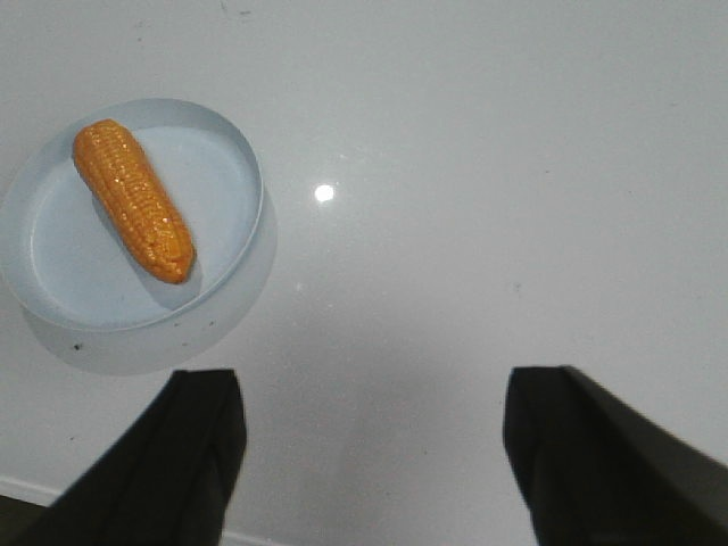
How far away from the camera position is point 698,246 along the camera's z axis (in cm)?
36.2

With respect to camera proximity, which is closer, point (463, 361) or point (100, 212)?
point (463, 361)

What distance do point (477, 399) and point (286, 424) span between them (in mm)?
115

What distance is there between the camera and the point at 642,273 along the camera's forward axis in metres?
0.358

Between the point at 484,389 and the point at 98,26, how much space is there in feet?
1.428

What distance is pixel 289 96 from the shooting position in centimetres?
44.0

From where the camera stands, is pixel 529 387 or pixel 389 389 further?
pixel 389 389

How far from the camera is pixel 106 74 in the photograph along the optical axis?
0.463 metres

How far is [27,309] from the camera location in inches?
14.92

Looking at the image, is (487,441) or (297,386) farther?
(297,386)

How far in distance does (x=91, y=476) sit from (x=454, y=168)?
1.153 ft

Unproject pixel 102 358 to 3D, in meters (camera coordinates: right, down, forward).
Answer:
(-0.165, 0.063, 0.361)

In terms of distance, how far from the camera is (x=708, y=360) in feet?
1.091

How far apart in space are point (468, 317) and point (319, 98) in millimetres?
208

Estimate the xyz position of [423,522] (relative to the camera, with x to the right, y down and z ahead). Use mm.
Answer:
(35, 144, 309)

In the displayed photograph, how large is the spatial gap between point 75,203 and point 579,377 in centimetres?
40.0

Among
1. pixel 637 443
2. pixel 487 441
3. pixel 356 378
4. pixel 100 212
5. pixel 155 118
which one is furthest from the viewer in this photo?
pixel 155 118

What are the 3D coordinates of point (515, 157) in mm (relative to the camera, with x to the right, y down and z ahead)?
(111, -73, 400)

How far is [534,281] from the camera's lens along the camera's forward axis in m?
0.361

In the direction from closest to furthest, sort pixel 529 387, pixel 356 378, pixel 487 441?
pixel 529 387
pixel 487 441
pixel 356 378

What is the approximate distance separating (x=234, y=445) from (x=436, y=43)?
16.27 inches

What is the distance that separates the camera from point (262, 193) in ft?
1.261

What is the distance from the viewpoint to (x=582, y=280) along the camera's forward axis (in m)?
0.359
